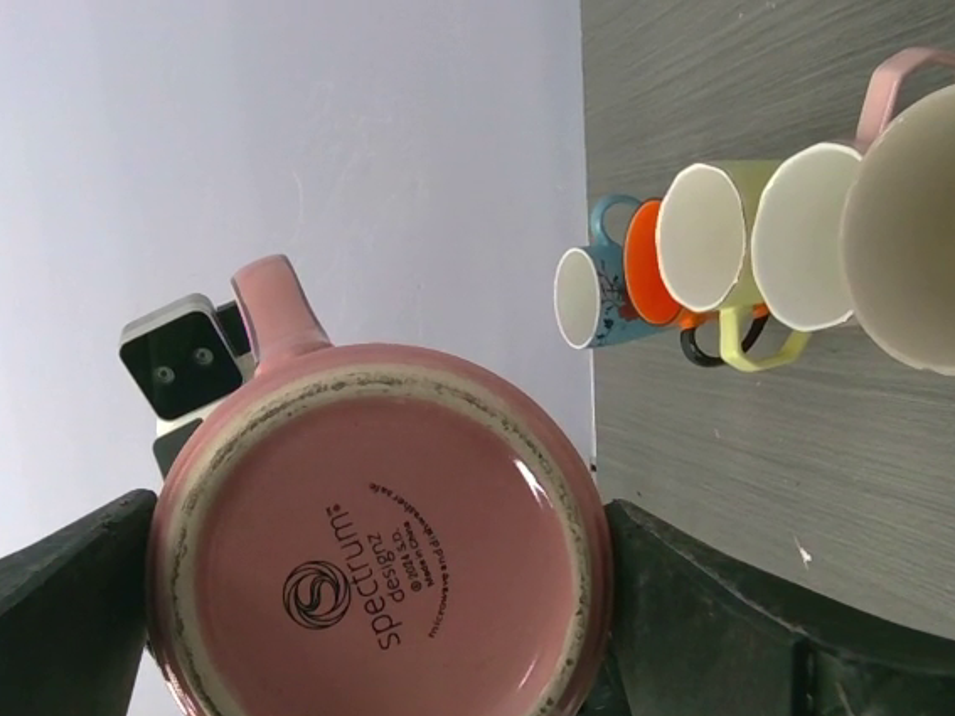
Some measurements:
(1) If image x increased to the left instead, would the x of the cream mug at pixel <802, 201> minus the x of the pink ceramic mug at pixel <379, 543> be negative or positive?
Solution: negative
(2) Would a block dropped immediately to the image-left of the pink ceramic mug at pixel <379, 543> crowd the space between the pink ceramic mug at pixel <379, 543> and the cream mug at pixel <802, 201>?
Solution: no
